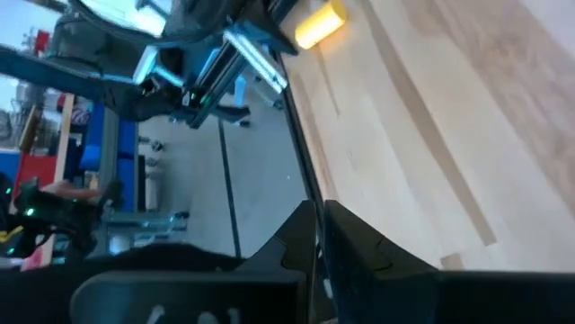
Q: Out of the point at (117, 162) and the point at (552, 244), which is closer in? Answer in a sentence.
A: Pretty sure it's the point at (552, 244).
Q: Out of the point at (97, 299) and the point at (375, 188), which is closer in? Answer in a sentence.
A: Pretty sure it's the point at (97, 299).
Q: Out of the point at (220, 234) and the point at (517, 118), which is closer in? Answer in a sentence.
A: Pretty sure it's the point at (517, 118).
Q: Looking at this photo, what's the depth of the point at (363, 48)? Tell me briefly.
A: Close to 31.5cm.
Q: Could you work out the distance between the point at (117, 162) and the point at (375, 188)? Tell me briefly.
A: Around 260.0cm, point to point.
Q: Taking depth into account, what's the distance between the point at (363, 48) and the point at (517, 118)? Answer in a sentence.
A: It's about 16.6cm.
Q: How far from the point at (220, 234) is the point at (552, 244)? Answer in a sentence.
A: They're about 201.2cm apart.
